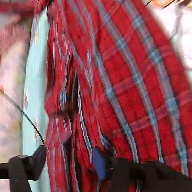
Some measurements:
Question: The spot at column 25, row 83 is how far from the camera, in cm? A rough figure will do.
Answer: Approximately 91 cm

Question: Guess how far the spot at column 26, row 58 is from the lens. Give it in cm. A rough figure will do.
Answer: Approximately 108 cm

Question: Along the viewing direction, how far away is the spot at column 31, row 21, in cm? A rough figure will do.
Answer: Approximately 123 cm

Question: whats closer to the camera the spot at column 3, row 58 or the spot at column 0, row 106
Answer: The spot at column 0, row 106

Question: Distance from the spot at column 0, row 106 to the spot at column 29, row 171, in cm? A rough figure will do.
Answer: Approximately 98 cm

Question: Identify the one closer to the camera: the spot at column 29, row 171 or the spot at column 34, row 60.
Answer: The spot at column 29, row 171

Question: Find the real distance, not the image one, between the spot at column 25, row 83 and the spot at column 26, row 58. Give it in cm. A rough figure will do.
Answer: Approximately 28 cm

